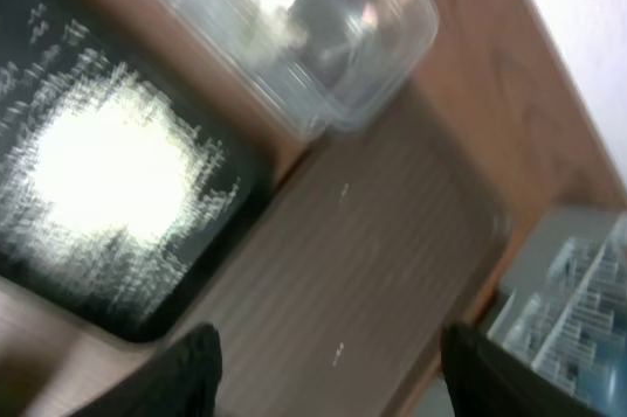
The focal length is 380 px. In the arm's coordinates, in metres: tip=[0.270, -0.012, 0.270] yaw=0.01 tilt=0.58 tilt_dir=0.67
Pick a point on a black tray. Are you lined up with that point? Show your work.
Black tray: pixel (42, 68)
Going straight down, the gripper lands at: (182, 212)
Gap right in the image ≈ -0.097 m
Gap up in the image ≈ 0.114 m
Image right, in the arm's axes = (cos(yaw), sin(yaw)) = (cos(0.01), sin(0.01)) = (1.000, 0.010)
Image up, in the arm's axes = (-sin(yaw), cos(yaw)) = (-0.010, 1.000)
Move = gap right * image right + gap up * image up = -0.097 * (1.000, 0.010) + 0.114 * (-0.010, 1.000) = (-0.098, 0.113) m
Goal = tip + move = (0.270, -0.012) + (-0.098, 0.113) = (0.172, 0.101) m
Distance to move = sqrt((-0.098)^2 + 0.113^2) = 0.150 m
Lined up (within 0.02 m)? 0.150 >= 0.02, so no
